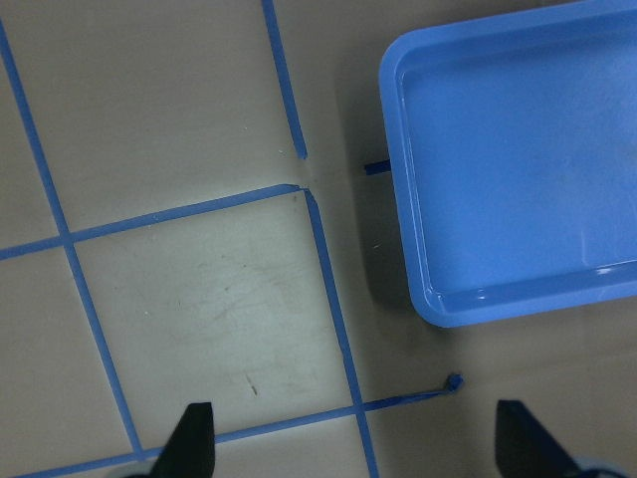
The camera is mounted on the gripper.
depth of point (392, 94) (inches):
15.5
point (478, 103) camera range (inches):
16.7
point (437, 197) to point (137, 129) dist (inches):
11.3
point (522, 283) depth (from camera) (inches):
17.9
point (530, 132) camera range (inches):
16.9
